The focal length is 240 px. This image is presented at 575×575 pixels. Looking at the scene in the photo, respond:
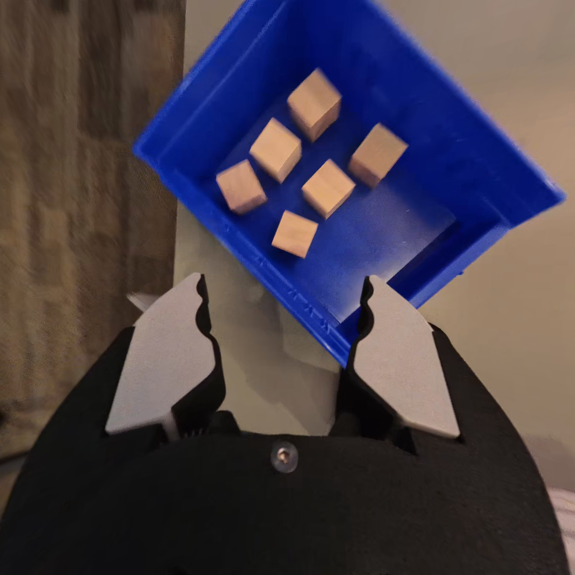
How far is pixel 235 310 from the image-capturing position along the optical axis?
322 millimetres

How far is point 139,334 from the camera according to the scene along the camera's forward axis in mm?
83

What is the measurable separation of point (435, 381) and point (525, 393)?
35.4cm

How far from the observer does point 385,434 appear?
0.065 metres

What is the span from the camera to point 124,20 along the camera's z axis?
1.001m

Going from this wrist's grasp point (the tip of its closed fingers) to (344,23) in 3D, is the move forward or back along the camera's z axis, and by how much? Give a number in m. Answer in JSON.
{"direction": "forward", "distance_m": 0.059}

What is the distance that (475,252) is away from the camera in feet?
0.782

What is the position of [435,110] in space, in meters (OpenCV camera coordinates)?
(0.124, -0.148, 0.202)

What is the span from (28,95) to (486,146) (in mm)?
1751

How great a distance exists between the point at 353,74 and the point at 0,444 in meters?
2.195

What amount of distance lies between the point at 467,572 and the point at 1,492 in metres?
2.329

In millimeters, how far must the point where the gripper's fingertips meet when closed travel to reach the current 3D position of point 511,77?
347

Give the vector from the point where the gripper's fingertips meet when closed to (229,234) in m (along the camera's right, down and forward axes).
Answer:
(-0.055, -0.042, 0.086)

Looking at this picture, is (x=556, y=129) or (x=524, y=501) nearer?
(x=524, y=501)

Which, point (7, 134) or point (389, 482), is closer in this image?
point (389, 482)

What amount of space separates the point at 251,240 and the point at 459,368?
0.793ft

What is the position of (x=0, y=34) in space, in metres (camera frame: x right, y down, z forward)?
(-1.266, -1.113, 1.063)

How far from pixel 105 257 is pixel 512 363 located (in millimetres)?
1406

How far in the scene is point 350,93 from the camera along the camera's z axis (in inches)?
10.11

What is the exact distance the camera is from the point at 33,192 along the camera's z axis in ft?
3.677

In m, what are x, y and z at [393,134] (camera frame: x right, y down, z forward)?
(0.112, -0.161, 0.254)

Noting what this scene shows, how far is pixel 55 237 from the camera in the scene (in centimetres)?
113.3

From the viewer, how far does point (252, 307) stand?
0.319 metres

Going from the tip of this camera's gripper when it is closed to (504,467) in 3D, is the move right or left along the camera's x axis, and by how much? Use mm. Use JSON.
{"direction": "right", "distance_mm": 48}

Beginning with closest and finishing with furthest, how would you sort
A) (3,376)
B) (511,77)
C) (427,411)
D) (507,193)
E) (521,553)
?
(521,553), (427,411), (507,193), (511,77), (3,376)

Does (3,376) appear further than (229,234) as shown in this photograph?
Yes

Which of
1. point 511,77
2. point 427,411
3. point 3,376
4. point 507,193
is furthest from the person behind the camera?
point 3,376
